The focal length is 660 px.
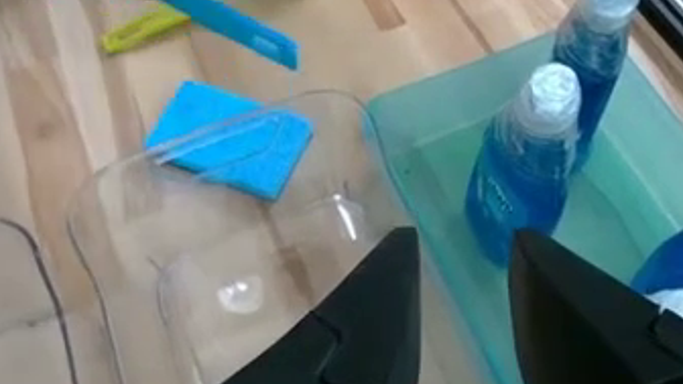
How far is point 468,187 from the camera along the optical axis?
17.23 inches

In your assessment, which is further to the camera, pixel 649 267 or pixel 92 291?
pixel 92 291

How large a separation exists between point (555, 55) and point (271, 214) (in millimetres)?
217

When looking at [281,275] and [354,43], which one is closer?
[281,275]

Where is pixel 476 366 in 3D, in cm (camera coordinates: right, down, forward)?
(8.4, 10.7, 40.8)

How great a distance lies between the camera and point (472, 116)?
0.484 meters

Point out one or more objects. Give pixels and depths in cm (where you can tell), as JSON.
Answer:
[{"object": "green tray", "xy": [440, 165], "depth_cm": 47.4}, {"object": "thin blue brush", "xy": [208, 19]}]

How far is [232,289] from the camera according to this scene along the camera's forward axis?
0.443 metres

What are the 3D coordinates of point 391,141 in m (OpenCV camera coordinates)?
(0.037, -0.036, 0.469)

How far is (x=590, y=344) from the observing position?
0.069 m

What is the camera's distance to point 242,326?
1.416ft

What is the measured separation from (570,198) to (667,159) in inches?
2.80

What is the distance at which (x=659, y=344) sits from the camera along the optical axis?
65mm

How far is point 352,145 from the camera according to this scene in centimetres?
48.8

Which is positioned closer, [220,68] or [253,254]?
[253,254]

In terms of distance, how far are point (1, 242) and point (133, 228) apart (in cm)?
8.7

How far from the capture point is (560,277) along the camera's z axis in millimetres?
83

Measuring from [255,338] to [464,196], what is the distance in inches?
6.63
